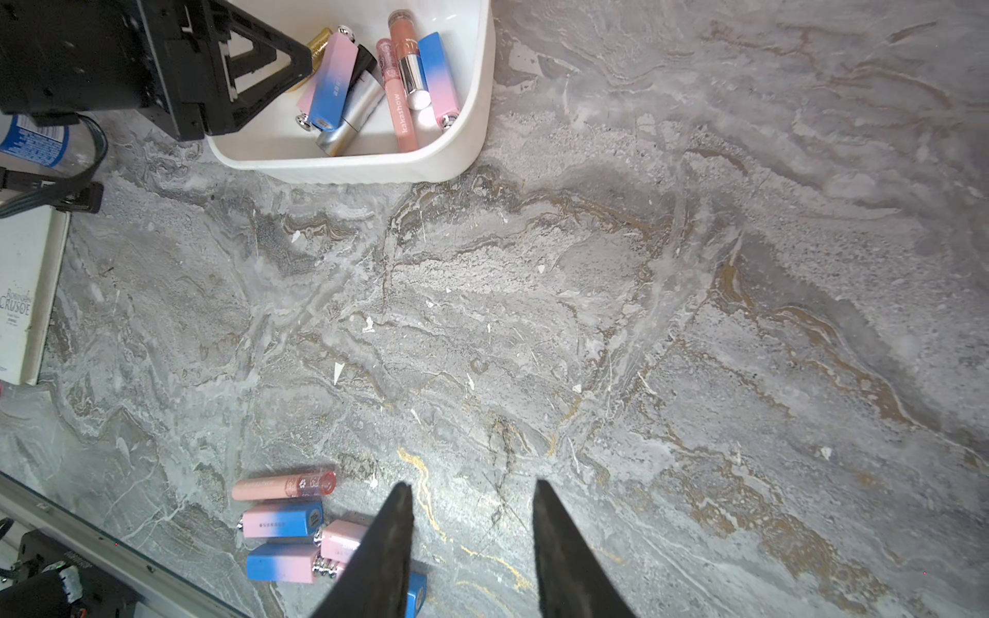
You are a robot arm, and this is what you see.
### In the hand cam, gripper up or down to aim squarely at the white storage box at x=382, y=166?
Up.

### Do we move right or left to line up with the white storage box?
Left.

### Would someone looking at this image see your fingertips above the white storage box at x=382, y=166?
No.

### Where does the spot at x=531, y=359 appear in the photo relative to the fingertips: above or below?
Above.

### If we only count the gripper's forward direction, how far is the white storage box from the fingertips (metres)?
0.198 m.

